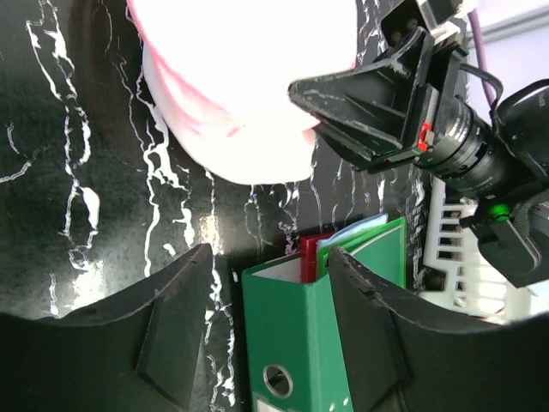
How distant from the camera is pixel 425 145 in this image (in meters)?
0.217

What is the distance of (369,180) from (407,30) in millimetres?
202

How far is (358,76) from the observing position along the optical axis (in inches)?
9.02

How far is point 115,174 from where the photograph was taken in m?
0.228

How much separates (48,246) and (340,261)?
0.592ft

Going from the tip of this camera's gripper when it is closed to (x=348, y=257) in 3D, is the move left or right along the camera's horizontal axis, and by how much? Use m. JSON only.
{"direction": "right", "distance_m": 0.030}

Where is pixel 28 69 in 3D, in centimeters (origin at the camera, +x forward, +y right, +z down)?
(19.4, -14.5, -8.2)

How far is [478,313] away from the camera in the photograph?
46.6cm

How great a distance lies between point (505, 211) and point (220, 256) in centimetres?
23.9

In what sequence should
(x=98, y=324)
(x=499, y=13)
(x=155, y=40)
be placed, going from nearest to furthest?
(x=98, y=324) → (x=155, y=40) → (x=499, y=13)

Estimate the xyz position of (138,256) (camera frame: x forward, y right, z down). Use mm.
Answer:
(240, -99, 34)

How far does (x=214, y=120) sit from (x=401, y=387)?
17.6 cm

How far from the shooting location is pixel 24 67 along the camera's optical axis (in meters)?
0.193

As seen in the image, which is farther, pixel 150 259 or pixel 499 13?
pixel 499 13

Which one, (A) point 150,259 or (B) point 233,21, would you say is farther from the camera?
(A) point 150,259

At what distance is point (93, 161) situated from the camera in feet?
0.718

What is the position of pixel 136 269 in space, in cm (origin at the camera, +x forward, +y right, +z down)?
(24.0, -10.0, 4.4)

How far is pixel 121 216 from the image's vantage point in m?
0.232

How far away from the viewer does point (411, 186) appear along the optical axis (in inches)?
21.09

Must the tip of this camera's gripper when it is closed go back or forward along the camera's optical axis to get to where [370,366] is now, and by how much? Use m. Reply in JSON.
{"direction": "back", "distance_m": 0.062}

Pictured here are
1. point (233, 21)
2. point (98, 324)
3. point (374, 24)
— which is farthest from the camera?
point (374, 24)

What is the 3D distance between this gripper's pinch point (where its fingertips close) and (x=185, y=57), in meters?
0.121

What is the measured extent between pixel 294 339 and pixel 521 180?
224 millimetres

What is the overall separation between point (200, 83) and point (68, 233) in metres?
0.125

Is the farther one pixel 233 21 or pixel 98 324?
pixel 233 21

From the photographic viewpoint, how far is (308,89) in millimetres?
211

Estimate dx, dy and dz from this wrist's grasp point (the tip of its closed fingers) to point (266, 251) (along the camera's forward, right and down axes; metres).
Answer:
(0.176, -0.007, 0.021)
